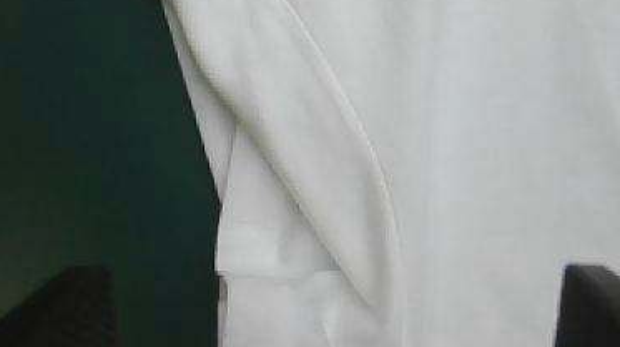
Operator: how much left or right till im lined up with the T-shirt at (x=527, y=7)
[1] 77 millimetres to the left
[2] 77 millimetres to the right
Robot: [2] 77 millimetres to the right
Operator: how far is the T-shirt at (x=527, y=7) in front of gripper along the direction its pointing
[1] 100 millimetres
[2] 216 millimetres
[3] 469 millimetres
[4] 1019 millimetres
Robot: [2] 216 millimetres
